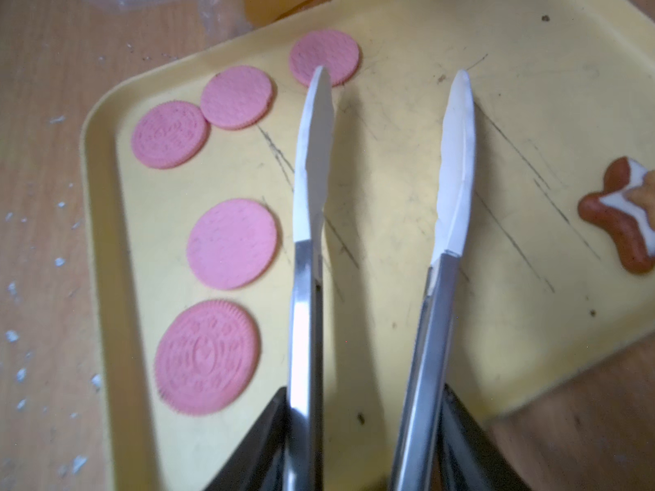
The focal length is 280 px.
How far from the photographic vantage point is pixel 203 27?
0.657ft

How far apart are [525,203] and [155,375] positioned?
18.0cm

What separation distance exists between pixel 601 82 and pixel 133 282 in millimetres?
263

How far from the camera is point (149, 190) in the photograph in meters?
0.158

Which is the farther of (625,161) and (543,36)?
(543,36)

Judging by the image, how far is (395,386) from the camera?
0.107m

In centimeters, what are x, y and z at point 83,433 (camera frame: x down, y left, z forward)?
(7.2, 9.9, 12.6)

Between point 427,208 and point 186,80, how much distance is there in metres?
0.164

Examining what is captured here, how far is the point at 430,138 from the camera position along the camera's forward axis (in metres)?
0.141

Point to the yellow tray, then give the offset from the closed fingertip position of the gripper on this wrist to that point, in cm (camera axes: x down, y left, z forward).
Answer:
[510,85], offset (-13.4, -9.3, 4.9)

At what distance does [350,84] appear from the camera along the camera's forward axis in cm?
16.1

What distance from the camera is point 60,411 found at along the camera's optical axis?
0.428 feet

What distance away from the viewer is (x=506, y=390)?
0.323 feet

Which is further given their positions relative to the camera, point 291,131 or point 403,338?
point 291,131

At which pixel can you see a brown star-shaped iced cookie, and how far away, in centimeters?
[649, 216], 10.0 centimeters

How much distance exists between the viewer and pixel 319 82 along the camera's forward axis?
131 mm

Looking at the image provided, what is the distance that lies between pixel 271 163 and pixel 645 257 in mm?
174

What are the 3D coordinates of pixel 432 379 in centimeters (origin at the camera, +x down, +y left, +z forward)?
(3.7, -3.2, 8.0)
